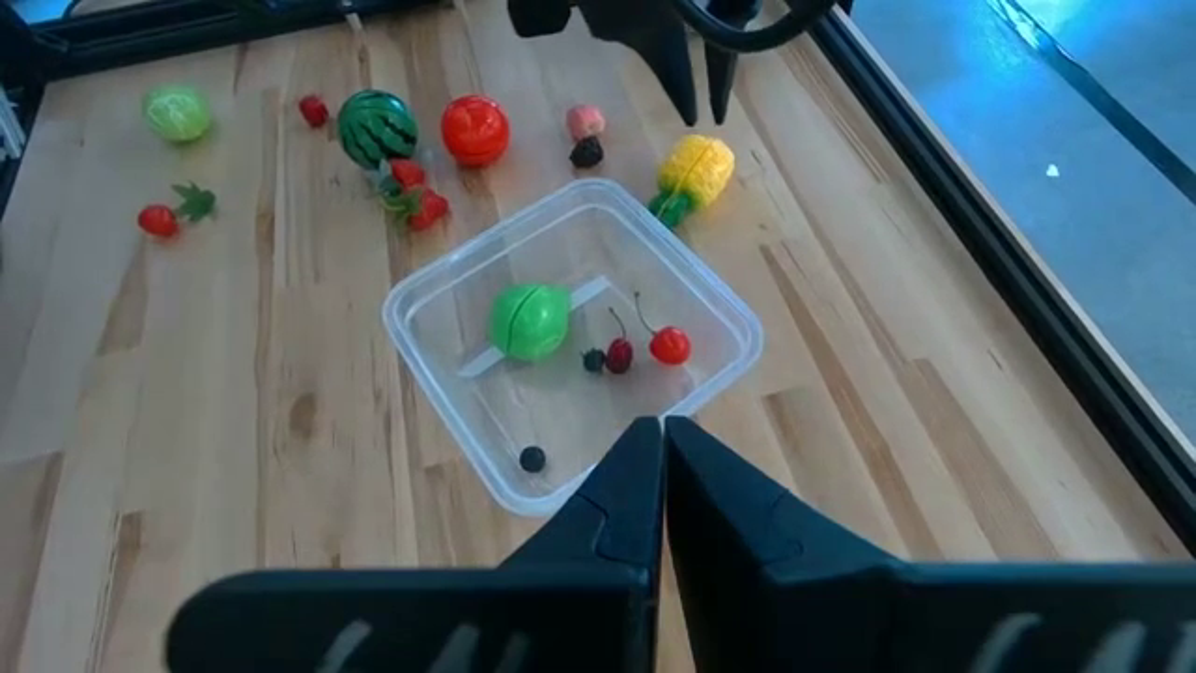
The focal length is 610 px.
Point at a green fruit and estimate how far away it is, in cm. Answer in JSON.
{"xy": [529, 315], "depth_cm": 37.5}
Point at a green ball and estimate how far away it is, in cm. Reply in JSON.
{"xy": [176, 111], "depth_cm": 51.1}
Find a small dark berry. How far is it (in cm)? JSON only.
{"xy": [533, 458], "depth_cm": 36.5}
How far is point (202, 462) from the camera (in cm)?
38.3
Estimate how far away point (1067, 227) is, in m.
1.54
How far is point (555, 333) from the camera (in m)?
0.38
